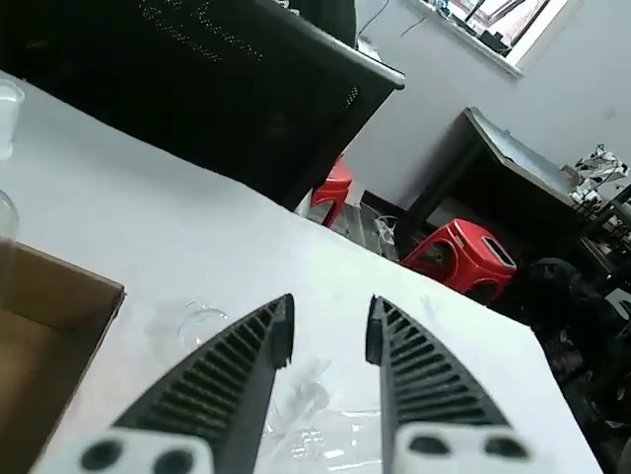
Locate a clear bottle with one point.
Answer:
[197, 321]

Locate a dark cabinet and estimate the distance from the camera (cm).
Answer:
[246,89], 52.0 cm

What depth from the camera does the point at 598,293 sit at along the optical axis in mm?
1595

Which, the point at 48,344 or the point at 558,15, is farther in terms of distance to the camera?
the point at 558,15

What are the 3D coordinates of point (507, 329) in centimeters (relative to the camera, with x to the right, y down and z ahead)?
(24.1, 12.1, 59.0)

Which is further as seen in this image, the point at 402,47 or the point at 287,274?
the point at 402,47

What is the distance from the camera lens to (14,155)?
1.180ft

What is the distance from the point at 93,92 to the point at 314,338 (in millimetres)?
418

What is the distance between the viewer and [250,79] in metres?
0.511

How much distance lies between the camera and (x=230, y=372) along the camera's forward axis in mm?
97

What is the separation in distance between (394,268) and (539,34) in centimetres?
180.1

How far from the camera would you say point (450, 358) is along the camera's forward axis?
0.330 ft

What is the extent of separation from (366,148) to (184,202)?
1786 mm

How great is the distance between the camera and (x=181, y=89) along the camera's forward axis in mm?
531

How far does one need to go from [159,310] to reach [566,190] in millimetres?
1905

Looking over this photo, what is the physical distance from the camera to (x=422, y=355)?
10.2 cm

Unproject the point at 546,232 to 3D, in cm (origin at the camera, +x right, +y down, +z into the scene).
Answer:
(107.9, -2.4, 217.1)

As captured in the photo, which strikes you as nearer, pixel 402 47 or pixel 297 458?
pixel 297 458

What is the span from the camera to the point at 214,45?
1.615 feet
